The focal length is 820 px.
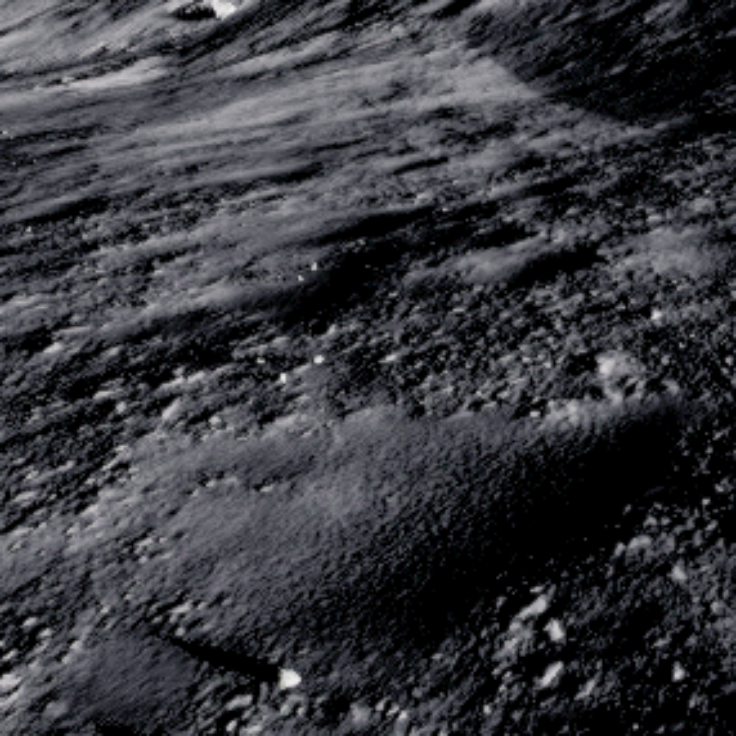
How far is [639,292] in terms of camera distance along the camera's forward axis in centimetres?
371

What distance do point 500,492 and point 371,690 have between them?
31.7 inches

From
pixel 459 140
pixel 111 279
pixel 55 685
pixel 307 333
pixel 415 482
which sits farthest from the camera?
pixel 459 140

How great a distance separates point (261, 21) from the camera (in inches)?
987

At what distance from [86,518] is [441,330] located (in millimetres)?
1741

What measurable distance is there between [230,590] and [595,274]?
2.74m

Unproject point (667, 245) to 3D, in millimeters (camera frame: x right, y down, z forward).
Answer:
(1571, -606, 4402)

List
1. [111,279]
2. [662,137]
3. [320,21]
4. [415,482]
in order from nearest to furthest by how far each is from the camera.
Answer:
[415,482] → [111,279] → [662,137] → [320,21]

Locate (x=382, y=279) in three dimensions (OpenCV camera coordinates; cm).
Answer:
(9, -45, 463)

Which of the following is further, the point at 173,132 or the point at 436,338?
the point at 173,132

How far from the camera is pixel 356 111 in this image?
1266 centimetres

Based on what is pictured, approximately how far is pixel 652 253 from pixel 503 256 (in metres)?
0.82

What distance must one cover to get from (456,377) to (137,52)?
2524 centimetres

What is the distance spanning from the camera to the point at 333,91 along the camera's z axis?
552 inches

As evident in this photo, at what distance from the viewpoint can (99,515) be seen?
8.03 ft

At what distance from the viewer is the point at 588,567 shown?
72.8 inches

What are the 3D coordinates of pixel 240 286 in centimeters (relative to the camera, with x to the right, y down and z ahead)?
(-72, -42, 491)

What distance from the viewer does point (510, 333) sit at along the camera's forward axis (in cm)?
343

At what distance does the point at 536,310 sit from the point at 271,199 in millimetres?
4102

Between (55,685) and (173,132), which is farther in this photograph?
(173,132)

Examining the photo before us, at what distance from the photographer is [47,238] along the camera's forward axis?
6.68 m

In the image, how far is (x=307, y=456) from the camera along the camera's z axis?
2.61m

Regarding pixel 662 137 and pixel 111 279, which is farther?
pixel 662 137
